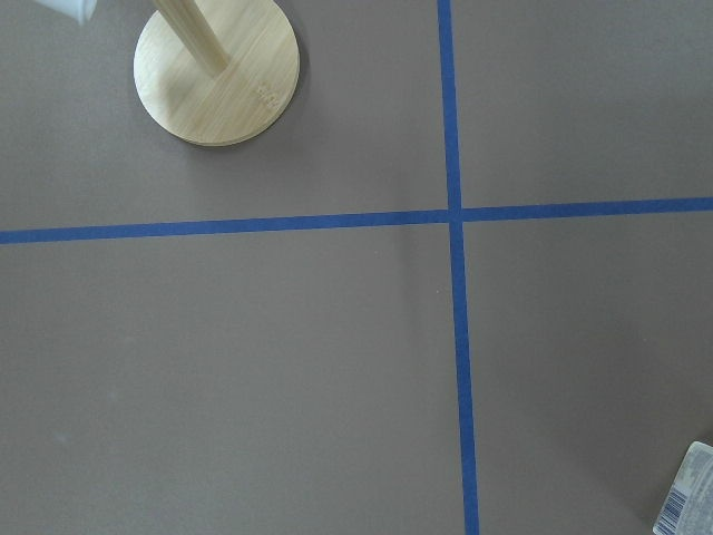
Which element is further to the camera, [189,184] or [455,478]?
[189,184]

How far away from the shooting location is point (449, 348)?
375 mm

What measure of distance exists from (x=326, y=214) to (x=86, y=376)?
21.8 cm

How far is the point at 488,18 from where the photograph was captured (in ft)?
1.281

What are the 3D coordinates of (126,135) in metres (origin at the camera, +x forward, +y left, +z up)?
(0.401, 0.178, 0.105)

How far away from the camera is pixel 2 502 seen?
387 mm

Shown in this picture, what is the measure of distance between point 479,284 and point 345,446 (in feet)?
0.498

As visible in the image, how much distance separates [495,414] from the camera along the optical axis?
1.214 ft

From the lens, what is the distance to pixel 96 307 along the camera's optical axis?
1.288ft

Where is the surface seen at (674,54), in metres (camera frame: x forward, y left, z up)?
(0.380, -0.234, 0.160)

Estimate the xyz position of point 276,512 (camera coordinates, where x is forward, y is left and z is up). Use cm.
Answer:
(37.4, 5.8, -17.5)

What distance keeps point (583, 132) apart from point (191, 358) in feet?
1.097

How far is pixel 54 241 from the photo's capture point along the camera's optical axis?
398 millimetres

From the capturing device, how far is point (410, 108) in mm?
389

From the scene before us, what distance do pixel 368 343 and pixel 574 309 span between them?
0.150 metres

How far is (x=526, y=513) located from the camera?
1.195 ft

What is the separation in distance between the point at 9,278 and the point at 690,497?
0.511 m

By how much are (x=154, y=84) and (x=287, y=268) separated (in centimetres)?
17.1

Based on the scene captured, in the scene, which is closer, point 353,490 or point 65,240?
point 353,490

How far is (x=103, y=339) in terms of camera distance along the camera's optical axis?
15.38 inches

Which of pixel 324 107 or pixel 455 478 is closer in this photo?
pixel 455 478
